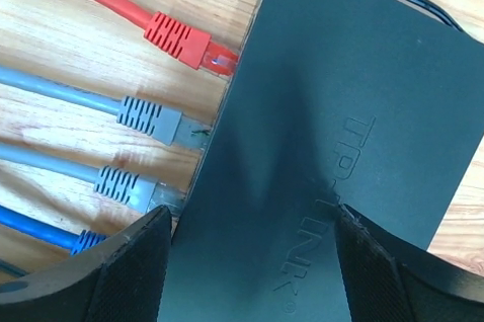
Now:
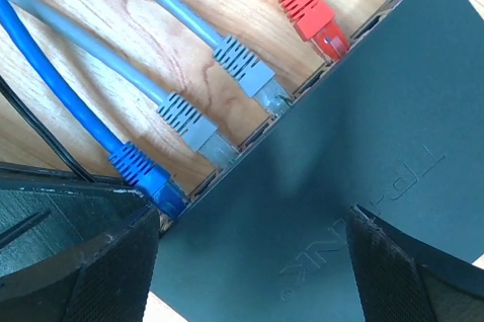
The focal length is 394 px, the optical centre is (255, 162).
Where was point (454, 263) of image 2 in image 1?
on the gripper
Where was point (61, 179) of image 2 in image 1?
hidden
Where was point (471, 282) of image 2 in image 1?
on the gripper
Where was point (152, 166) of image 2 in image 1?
hidden
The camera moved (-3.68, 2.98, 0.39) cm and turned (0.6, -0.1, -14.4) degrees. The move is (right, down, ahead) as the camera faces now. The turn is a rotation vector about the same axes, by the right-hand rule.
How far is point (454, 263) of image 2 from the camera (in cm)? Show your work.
Match in image 1: it moves with the camera, so can't triangulate
Estimated depth: about 8.9 cm
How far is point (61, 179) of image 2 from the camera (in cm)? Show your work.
Match in image 1: hidden, so can't triangulate
Estimated depth: about 14.3 cm
